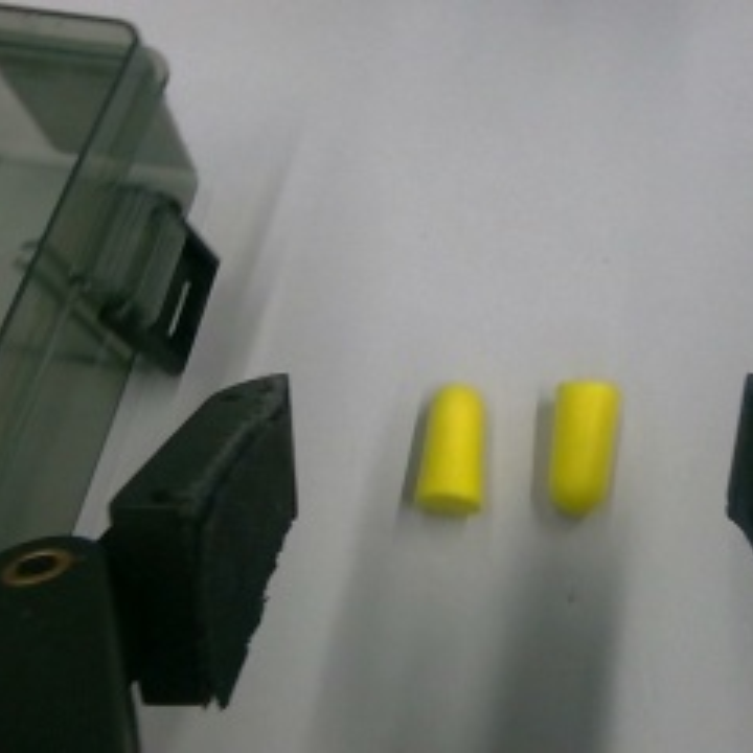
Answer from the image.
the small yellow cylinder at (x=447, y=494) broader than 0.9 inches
No.

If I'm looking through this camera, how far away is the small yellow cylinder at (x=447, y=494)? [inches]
Roughly 4.9 inches.

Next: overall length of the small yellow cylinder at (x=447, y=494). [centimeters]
Roughly 2.4 centimeters.

